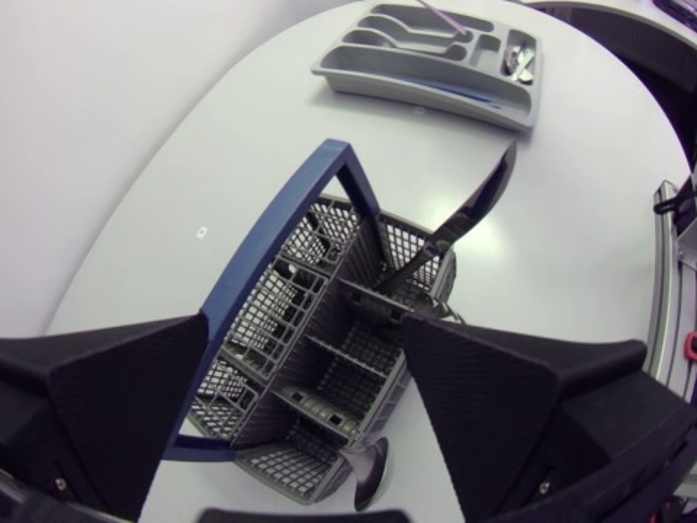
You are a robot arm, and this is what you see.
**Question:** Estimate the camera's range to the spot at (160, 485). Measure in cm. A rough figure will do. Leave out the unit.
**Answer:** 30

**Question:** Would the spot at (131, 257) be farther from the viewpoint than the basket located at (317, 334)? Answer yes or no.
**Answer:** yes

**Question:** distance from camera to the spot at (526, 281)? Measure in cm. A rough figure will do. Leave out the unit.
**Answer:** 33

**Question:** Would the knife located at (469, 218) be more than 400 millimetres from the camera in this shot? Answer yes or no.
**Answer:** no

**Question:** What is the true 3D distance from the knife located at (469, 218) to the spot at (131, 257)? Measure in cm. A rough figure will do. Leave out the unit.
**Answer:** 52

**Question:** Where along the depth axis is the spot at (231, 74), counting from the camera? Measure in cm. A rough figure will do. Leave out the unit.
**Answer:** 64

